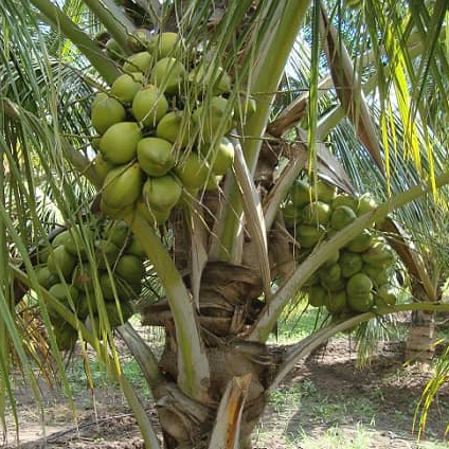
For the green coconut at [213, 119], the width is 0.2 meters.
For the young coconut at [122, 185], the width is 0.2 meters.
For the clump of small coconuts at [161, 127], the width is 0.7 meters.
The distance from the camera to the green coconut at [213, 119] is 4.5 meters.
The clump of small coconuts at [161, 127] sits 4.5 meters from the camera.
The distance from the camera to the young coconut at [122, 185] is 4.6 meters.
